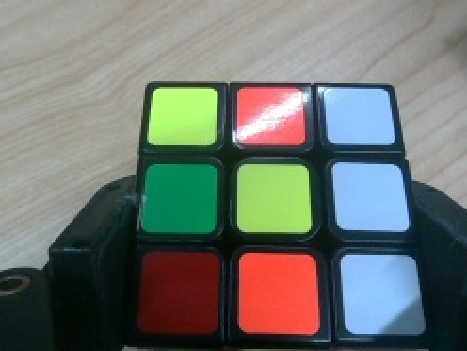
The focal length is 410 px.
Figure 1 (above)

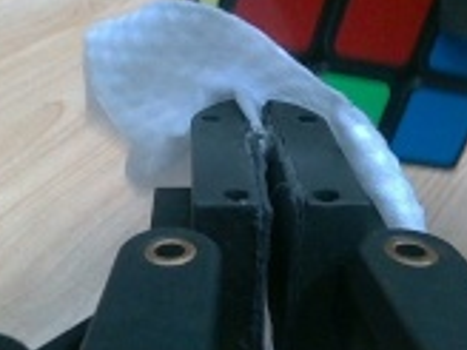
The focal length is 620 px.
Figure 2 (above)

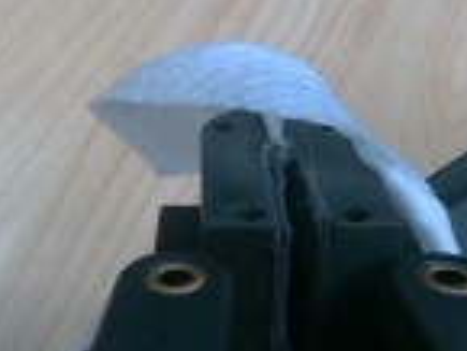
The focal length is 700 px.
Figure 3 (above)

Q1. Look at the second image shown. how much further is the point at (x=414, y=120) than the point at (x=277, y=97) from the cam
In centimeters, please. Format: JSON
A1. {"answer_cm": 2}

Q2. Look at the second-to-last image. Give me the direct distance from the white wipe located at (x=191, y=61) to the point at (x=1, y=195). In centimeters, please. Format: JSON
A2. {"answer_cm": 19}

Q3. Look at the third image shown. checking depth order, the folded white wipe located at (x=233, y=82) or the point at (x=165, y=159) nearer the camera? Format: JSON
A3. {"answer": "folded white wipe located at (x=233, y=82)"}

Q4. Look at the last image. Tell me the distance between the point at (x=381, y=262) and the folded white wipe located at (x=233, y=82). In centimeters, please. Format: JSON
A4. {"answer_cm": 5}

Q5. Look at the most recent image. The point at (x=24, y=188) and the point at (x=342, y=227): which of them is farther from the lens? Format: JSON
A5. {"answer": "point at (x=24, y=188)"}

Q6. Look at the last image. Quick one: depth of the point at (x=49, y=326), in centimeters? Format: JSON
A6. {"answer_cm": 20}

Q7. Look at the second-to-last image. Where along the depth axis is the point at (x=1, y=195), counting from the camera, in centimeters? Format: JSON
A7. {"answer_cm": 25}

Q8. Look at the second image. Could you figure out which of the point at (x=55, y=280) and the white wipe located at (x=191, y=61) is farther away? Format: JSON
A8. {"answer": "point at (x=55, y=280)"}

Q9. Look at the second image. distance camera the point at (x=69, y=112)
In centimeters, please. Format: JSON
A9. {"answer_cm": 30}

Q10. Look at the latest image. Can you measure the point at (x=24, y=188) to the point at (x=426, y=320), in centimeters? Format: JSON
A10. {"answer_cm": 19}

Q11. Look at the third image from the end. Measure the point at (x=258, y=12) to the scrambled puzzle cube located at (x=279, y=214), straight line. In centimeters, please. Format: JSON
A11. {"answer_cm": 13}

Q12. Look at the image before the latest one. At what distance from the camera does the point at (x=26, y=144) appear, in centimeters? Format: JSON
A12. {"answer_cm": 28}

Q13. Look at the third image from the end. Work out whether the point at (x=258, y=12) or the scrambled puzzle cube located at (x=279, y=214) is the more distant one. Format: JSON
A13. {"answer": "point at (x=258, y=12)"}

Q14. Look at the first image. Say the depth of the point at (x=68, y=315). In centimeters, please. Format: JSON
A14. {"answer_cm": 7}

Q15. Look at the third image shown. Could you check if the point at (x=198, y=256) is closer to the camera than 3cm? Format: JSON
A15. {"answer": false}

